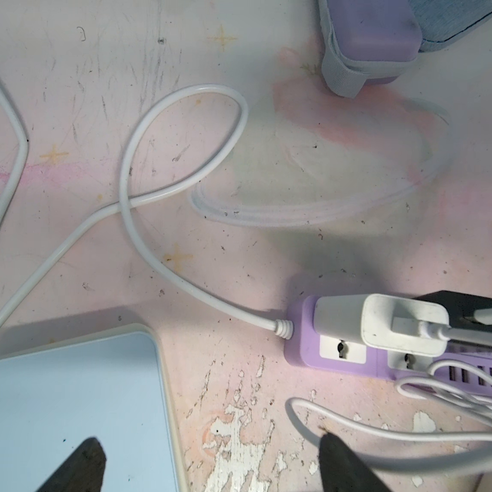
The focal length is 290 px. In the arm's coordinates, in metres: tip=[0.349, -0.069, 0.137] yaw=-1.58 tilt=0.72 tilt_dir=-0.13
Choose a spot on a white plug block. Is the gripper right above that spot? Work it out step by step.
White plug block: at (355, 319)
Spot straight below the gripper: (192, 391)
Gap right in the image: about 0.081 m
Gap up in the image: about 0.042 m
Image right, in the arm's axes = (cos(yaw), sin(yaw)) = (cos(-1.58), sin(-1.58)) = (-0.009, -1.000)
Image up, in the arm's axes = (-sin(yaw), cos(yaw)) = (1.000, -0.009)
Move = gap right * image right + gap up * image up = 0.081 * (-0.009, -1.000) + 0.042 * (1.000, -0.009) = (0.041, -0.081) m
Goal = tip + move = (0.349, -0.069) + (0.041, -0.081) = (0.390, -0.150) m
Length of the move = sqrt(0.041^2 + (-0.081)^2) = 0.091 m
Lined up (within 0.02 m)? 0.091 >= 0.02, so no
